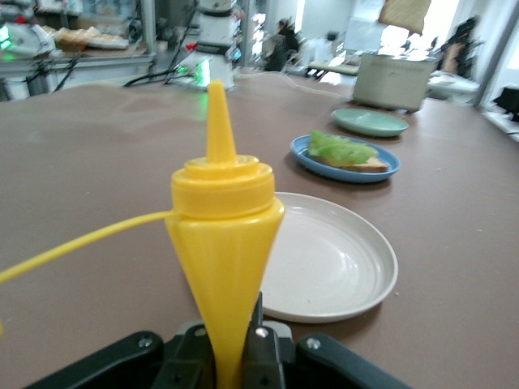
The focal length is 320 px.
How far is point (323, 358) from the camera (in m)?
0.101
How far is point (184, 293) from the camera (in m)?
0.271
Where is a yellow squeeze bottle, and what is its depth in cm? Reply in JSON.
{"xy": [222, 226], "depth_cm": 9.6}
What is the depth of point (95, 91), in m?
0.871
